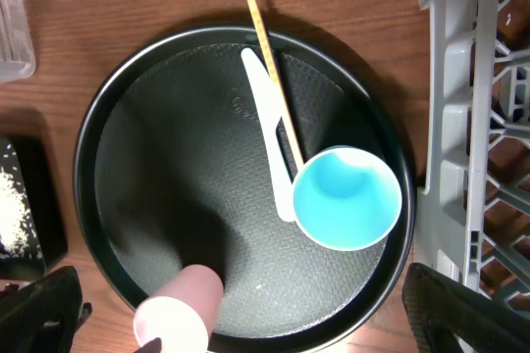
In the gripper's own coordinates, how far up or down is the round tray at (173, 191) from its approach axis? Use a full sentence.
The gripper's vertical error to the round tray at (173, 191), expressed in its own frame, is 3.7 in down.
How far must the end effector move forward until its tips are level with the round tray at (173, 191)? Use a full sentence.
The round tray at (173, 191) lies ahead of the gripper tips, along the gripper axis, by 9.6 in.
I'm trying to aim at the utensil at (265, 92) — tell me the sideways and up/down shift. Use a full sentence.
Getting the TCP in line with the utensil at (265, 92) takes 0.8 in to the right and 0.7 in up.
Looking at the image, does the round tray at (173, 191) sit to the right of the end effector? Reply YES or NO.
NO
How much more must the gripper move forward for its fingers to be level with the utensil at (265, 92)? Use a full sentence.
In the gripper's forward direction, the gap from the tips to the utensil at (265, 92) measures 9.2 in.
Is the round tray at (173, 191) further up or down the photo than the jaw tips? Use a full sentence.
The round tray at (173, 191) is further up in the photo.
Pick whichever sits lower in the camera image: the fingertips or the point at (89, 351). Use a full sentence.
The point at (89, 351) is lower in the camera image.
